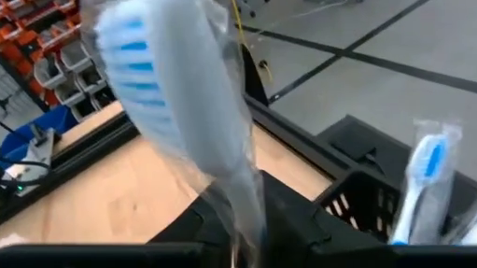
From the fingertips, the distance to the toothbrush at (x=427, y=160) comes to 11.5 cm.
